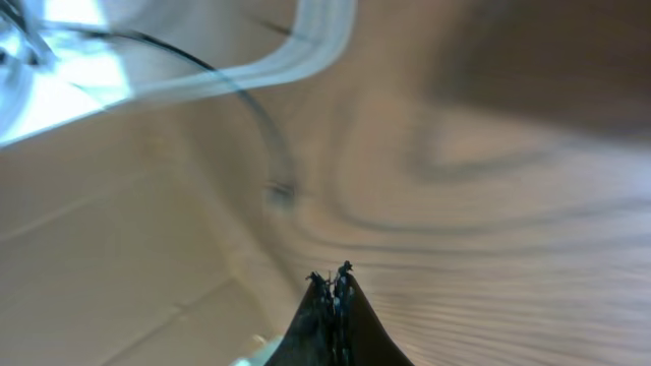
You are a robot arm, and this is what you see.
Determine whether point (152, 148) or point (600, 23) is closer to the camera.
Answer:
point (600, 23)
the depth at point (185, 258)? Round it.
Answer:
around 91 centimetres
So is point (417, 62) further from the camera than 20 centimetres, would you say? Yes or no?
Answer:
no
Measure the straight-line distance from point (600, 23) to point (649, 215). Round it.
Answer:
around 5 centimetres
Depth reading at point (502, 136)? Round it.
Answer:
around 10 centimetres
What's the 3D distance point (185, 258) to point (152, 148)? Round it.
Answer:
around 33 centimetres
